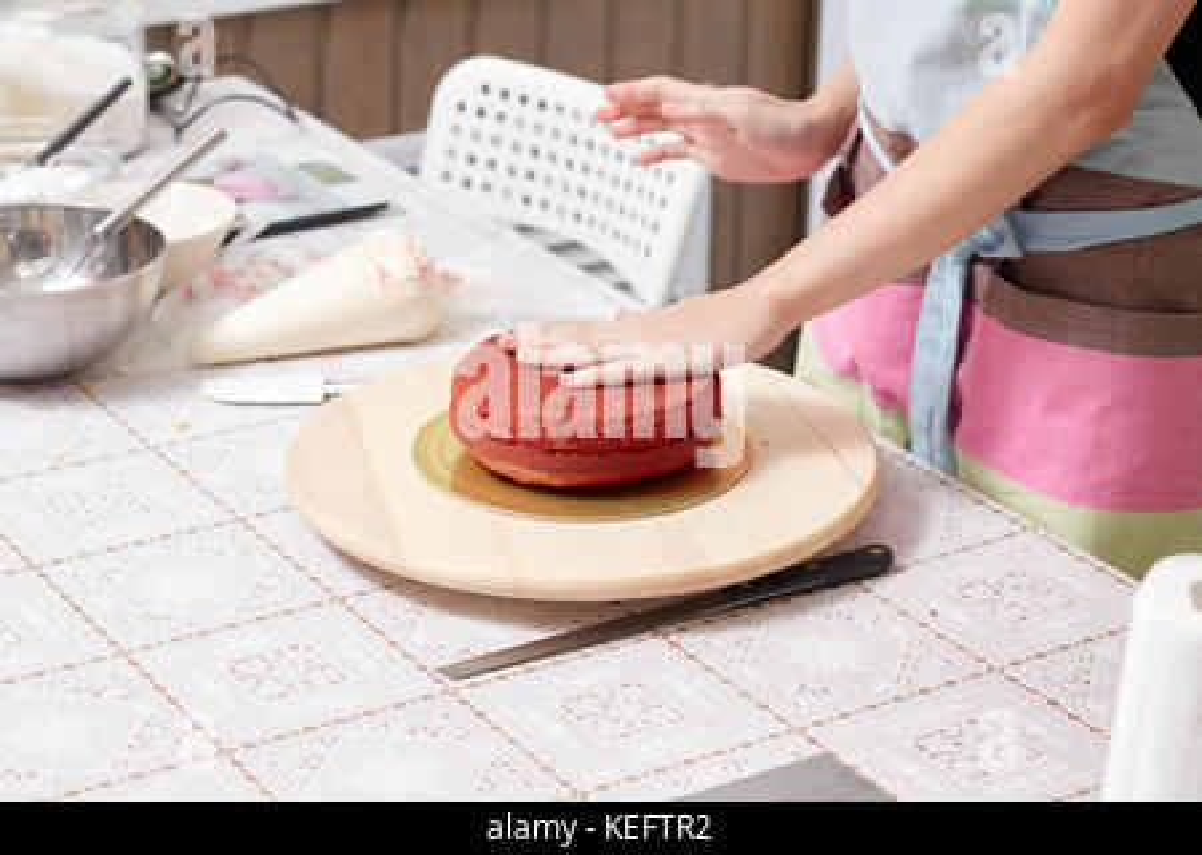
Input: Work out how long the red velvet cake is. I need it in meters. Use a full sentence.
Output: The object referred to as the red velvet cake is roughly 0.17m long.
Input: For real, which is bigger: the knife handle or the kitchen knife at (690, 610)? Use a full sentence.
Output: Between the knife handle and the kitchen knife at (690, 610), the one that would be longer end to end is the kitchen knife.
Input: How far off is the kitchen knife at (690, 610) from whoever took this picture (meters)? Use a full sentence.
Output: The kitchen knife at (690, 610) has a depth from the camera of 1.64m.
